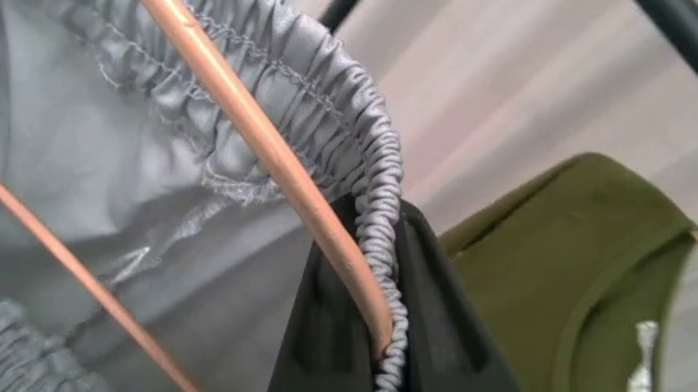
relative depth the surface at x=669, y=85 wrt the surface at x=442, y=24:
-244 mm
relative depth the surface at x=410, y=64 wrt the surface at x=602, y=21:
291 mm
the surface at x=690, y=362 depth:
1020 mm
